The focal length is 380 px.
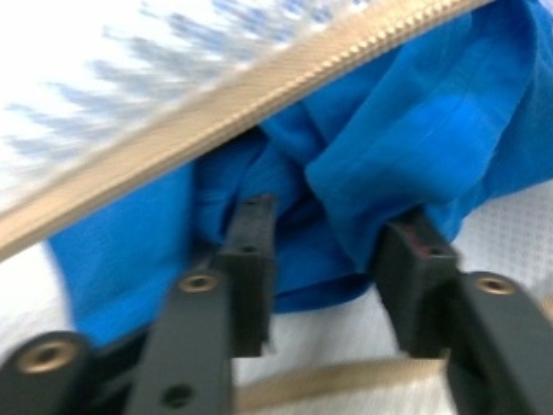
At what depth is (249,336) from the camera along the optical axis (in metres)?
0.080

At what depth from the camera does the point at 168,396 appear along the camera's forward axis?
0.048 metres

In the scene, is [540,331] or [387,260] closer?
[540,331]

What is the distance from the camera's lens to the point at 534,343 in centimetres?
5.4

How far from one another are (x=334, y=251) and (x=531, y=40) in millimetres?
69

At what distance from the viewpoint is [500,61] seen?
0.084m

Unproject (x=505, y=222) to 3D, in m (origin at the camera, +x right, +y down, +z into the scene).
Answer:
(0.098, 0.006, 0.158)

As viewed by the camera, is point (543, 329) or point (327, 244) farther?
point (327, 244)

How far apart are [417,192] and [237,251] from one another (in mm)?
42

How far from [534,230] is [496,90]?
99mm

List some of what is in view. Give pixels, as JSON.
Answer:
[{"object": "tan zipper", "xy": [206, 118]}]

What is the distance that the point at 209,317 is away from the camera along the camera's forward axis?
0.061m

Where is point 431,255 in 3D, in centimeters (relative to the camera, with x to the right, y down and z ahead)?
(3.0, 0.9, 7.2)

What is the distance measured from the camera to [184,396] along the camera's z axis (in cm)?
4.9

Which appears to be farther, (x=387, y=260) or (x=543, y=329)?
(x=387, y=260)

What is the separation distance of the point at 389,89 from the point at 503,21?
34 millimetres

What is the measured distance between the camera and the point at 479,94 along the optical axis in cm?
8.3

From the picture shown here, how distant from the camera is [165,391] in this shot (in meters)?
0.048
